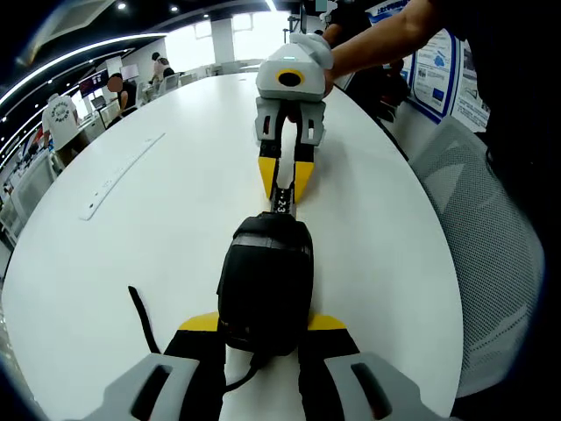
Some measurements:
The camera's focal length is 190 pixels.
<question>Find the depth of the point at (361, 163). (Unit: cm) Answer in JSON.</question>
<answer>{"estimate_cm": 28}</answer>
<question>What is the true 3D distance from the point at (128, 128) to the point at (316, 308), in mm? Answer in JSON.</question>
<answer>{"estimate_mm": 815}</answer>
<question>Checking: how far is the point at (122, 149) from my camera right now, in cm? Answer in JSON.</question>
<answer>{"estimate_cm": 36}</answer>
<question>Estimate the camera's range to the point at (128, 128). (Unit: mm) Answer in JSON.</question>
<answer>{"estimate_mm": 493}</answer>
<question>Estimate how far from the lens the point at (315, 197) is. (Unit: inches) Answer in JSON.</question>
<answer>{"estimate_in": 9}</answer>
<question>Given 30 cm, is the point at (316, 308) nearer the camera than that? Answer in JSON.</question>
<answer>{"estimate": true}</answer>
